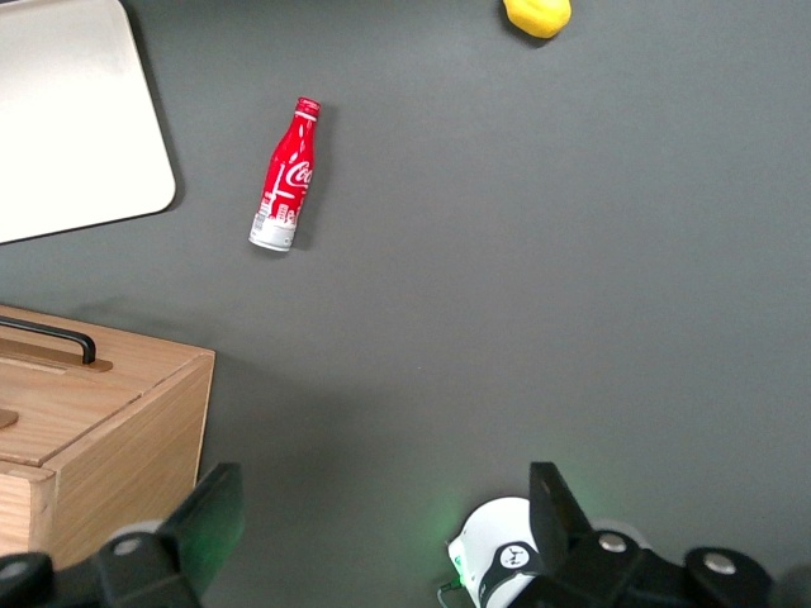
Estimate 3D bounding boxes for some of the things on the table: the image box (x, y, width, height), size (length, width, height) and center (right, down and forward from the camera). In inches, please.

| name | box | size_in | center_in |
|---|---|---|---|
| red coca-cola bottle | [248, 98, 73, 153] | [7.2, 2.0, 1.9] | [-5.6, -6.3, 24.0] |

